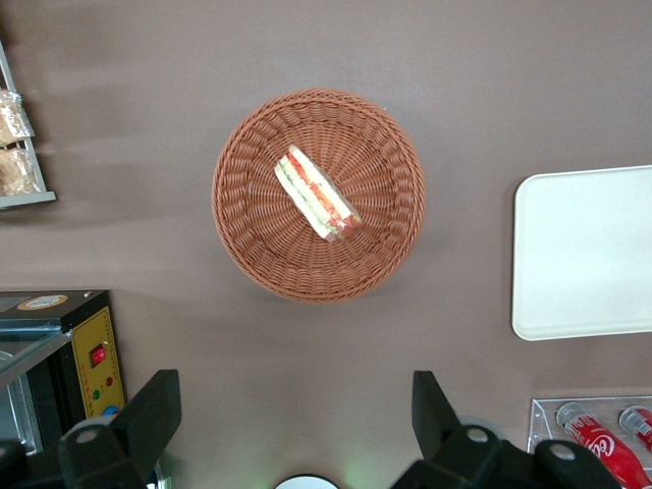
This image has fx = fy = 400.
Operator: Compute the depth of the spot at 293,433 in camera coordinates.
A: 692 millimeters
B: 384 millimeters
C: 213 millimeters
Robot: A: 692 millimeters
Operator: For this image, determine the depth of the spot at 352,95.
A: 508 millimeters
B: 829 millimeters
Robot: A: 508 millimeters
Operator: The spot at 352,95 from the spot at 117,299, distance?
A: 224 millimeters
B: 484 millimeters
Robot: B: 484 millimeters
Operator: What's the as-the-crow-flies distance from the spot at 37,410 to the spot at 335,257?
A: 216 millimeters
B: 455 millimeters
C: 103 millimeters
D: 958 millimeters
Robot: B: 455 millimeters
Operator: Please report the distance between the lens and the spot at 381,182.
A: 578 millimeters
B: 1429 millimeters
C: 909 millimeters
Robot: A: 578 millimeters
